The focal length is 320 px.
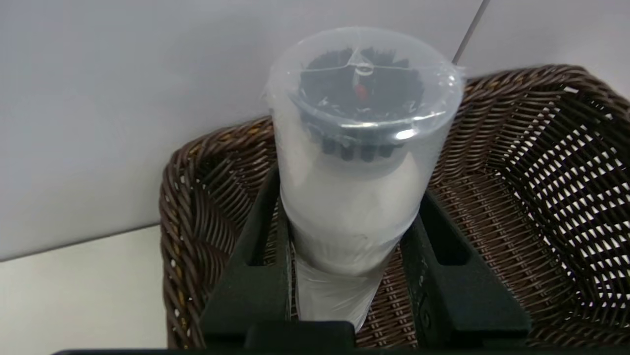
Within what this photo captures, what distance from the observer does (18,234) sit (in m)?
0.229

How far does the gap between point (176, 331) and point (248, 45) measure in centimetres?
13.3

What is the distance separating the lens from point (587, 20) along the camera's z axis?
20.4 centimetres

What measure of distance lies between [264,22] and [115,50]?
6.5cm

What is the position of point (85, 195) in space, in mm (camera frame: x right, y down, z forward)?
(-154, 10, 212)

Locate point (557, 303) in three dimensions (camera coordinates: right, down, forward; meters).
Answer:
(0.184, 0.093, 0.237)

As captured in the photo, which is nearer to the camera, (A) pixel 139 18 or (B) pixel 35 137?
(A) pixel 139 18

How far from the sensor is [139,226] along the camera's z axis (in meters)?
0.267

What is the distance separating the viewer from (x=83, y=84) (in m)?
0.144

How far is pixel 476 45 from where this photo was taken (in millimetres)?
195

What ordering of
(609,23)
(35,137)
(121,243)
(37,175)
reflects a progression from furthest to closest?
(121,243), (609,23), (37,175), (35,137)

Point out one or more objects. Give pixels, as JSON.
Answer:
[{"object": "clear cap", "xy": [364, 84]}]

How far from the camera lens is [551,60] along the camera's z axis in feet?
0.749

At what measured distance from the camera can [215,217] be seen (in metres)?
0.186

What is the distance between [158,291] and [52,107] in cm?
15.6

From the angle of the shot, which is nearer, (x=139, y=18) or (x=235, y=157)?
(x=139, y=18)

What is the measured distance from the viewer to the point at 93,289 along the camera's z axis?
24.7 cm

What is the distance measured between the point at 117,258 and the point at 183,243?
5.87 inches
